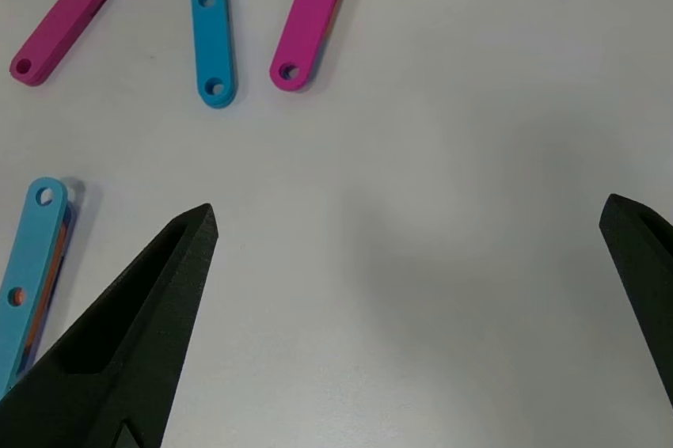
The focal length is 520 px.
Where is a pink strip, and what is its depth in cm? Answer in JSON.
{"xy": [297, 77], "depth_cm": 24.7}
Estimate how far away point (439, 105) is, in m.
0.248
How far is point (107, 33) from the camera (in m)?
0.279
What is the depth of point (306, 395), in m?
0.230
